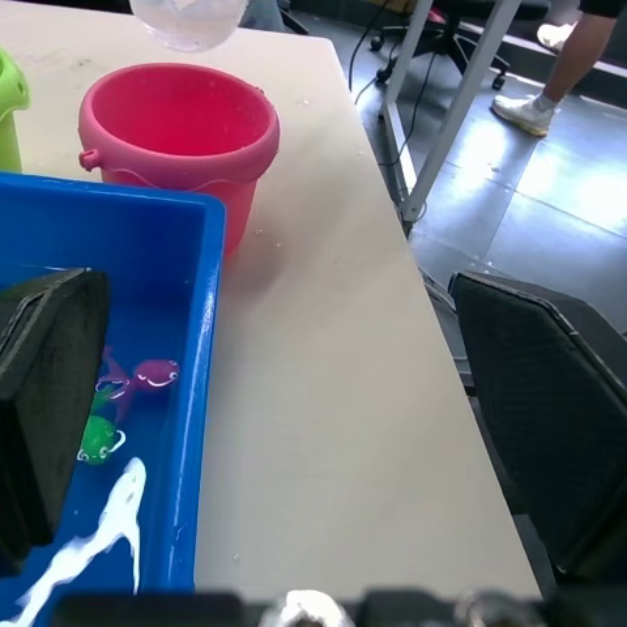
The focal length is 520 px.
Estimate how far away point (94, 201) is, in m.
0.260
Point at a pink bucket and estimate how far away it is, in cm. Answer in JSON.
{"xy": [182, 127], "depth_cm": 34.7}
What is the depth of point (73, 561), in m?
0.197
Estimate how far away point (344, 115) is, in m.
0.530
